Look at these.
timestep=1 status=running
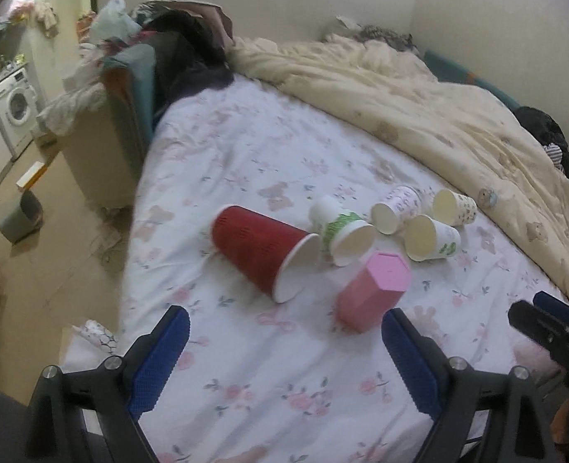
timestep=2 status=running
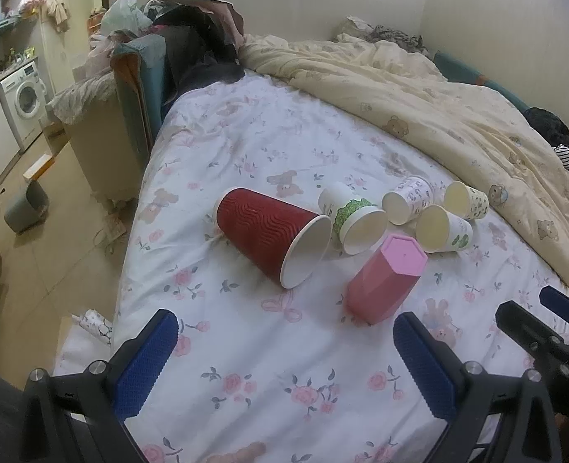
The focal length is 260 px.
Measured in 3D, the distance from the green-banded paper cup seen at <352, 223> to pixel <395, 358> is 0.16 meters.
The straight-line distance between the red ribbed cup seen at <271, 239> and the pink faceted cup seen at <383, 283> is 0.12 meters.
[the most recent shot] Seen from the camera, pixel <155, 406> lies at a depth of 0.16 meters.
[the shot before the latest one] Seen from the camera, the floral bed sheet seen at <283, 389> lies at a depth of 0.23 meters.
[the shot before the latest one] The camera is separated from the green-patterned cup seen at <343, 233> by 0.30 meters.
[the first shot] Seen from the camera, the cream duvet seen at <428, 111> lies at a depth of 0.61 meters.
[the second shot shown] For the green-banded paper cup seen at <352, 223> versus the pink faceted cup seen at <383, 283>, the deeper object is the green-banded paper cup.
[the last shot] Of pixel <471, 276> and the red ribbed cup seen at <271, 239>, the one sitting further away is pixel <471, 276>.
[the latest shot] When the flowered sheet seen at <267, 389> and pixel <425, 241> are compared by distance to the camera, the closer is the flowered sheet seen at <267, 389>.
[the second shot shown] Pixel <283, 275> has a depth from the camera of 0.25 meters.
